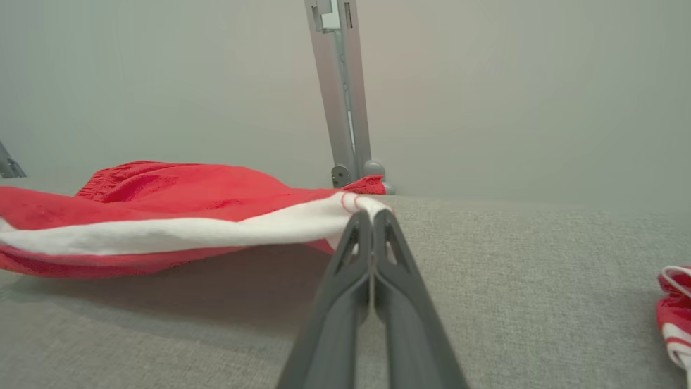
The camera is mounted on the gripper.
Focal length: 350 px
Please report the distance between the lens and the pale wall near (542, 46). Use millimetres. Answer: 406
Estimate the camera's range to the grey post near (339, 80). Use millimetres. Answer: 495
How far is point (319, 176) from where the picture was taken? Use millimetres. Answer: 625
Which is farther away in this picture, point (75, 164) or point (672, 1)? Answer: point (75, 164)
How far away from the viewer does point (656, 366) sit? Use millimetres. Answer: 143
Which is further into the scene, point (219, 281) or point (515, 275)? Answer: point (219, 281)
Camera distance of point (515, 264)? Use millimetres. Answer: 202
Work out how far the pale wall near (542, 46) is from the grey post near (339, 80). Use millimetres. Answer: 264
